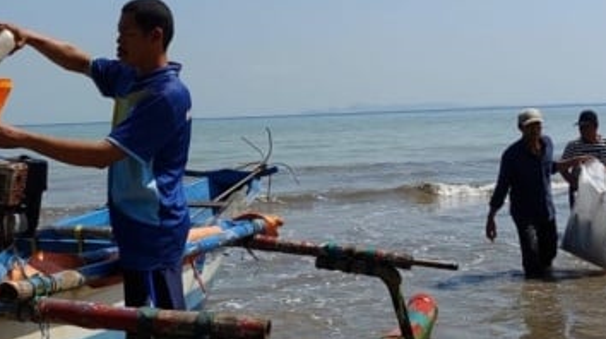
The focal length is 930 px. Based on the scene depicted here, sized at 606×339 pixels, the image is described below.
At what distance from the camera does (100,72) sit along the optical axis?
14.6 ft

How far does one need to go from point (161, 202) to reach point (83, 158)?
55 cm

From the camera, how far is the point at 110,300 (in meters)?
5.55

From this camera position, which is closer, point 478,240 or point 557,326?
point 557,326

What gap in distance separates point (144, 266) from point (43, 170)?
0.64m

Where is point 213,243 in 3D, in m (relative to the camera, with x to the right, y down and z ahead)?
(-0.52, 0.43, 5.34)

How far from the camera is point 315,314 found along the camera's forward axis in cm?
793

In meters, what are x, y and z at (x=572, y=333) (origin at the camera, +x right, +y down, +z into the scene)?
(2.00, 1.22, 6.88)

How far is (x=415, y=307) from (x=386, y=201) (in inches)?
519

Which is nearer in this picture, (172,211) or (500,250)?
(172,211)

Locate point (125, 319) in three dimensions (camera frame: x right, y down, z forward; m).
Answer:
(-0.65, 0.55, 3.43)

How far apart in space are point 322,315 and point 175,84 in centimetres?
429

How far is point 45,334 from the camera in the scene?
4710 mm

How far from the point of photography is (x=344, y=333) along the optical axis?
7219 mm

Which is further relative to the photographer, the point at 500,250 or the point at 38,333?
the point at 500,250

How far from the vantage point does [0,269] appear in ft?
13.2

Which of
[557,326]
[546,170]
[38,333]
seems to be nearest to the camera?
[38,333]

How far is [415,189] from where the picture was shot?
852 inches

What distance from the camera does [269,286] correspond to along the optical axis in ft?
30.7

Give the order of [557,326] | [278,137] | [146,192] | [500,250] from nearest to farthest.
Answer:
[146,192], [557,326], [500,250], [278,137]

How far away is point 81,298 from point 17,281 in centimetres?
141

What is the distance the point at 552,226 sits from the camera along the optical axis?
910 centimetres

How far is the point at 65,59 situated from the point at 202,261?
7.64 ft
